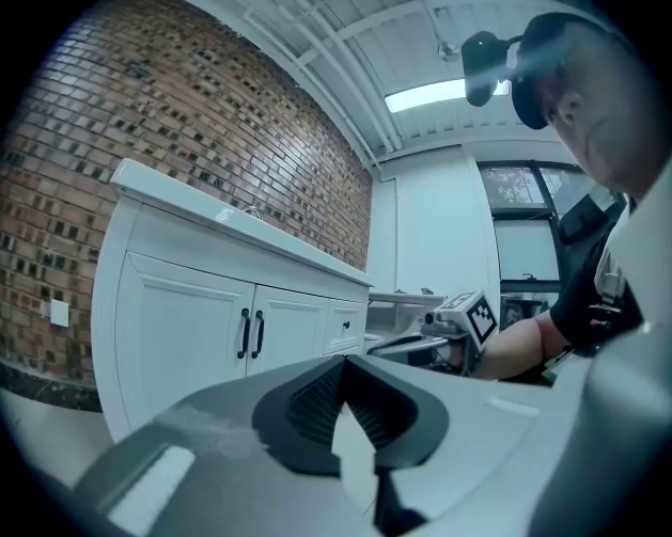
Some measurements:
i need the depth for the handles at (x=246, y=333) 331 mm.
Pixel (x=215, y=327) — depth? 299 mm.
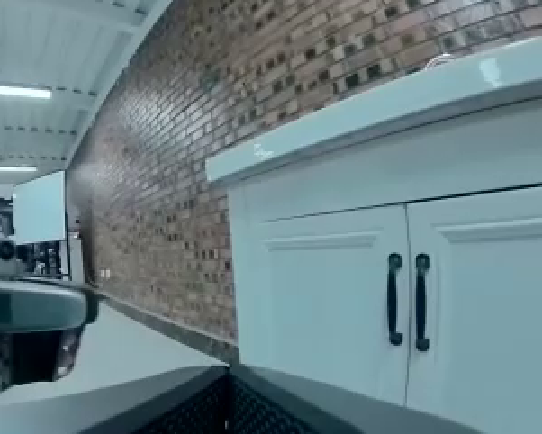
i need the depth for the handles at (x=420, y=303) 317 mm.
Pixel (x=379, y=226) — depth? 364 mm.
